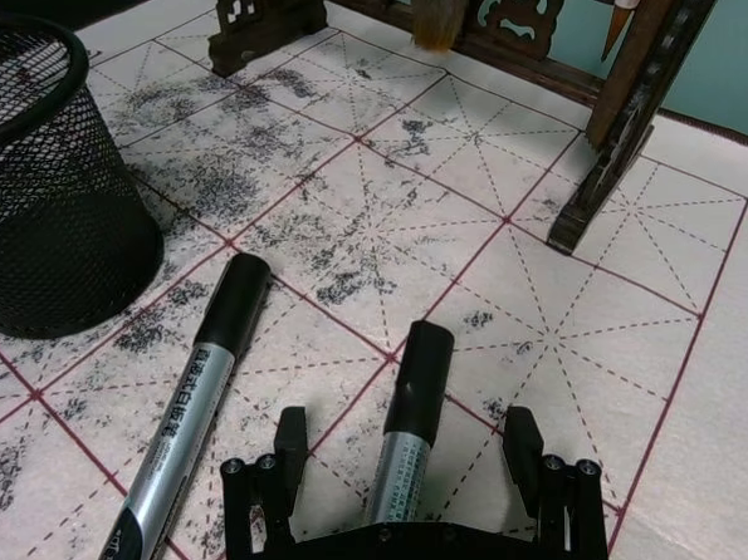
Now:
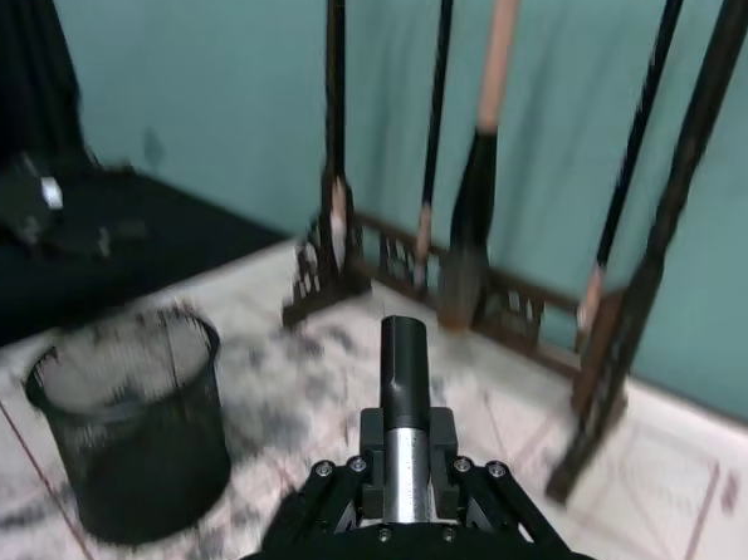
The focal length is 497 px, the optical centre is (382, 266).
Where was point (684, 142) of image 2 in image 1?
out of view
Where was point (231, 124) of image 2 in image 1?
out of view
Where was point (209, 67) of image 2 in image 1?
out of view
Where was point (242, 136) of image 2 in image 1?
out of view
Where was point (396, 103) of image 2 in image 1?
out of view
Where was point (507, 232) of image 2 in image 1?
hidden
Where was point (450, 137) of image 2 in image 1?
out of view
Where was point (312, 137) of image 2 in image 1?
out of view
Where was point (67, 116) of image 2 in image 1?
out of view
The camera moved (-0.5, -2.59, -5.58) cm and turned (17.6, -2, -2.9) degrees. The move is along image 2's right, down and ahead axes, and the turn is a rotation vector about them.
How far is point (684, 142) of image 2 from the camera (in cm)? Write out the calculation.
Match in image 1: out of view, so can't triangulate
Estimated depth ≈ 22.7 cm
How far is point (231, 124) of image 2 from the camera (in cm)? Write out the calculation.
Match in image 1: out of view, so can't triangulate
Estimated depth ≈ 63.6 cm
